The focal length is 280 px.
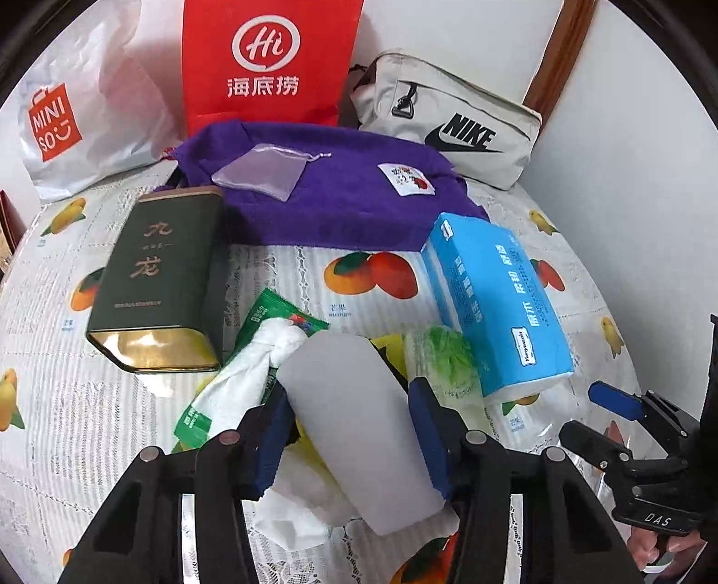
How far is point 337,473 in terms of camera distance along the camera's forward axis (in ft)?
0.303

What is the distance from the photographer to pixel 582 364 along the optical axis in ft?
0.799

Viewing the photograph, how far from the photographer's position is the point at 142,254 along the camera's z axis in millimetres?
131

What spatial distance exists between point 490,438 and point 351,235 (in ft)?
0.665

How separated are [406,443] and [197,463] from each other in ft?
0.240

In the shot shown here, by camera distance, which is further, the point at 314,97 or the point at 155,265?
the point at 314,97

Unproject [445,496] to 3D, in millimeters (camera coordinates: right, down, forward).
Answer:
(25, 58, 62)

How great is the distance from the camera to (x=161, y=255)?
13.4 cm

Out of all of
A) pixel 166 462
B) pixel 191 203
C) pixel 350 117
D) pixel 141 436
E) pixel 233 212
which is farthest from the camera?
pixel 350 117

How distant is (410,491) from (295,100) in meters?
0.422

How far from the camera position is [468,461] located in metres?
0.067

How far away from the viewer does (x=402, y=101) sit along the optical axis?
1.154 feet

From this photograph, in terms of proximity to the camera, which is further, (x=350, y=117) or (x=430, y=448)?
(x=350, y=117)

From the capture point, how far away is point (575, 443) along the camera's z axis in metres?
0.112

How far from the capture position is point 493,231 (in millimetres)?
230

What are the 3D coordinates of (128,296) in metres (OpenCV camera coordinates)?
(-0.124, 0.000, 0.115)

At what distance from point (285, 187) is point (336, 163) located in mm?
96

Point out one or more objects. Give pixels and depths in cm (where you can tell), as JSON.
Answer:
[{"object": "white block", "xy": [357, 424], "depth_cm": 9.8}, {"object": "worktop", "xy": [59, 406]}]
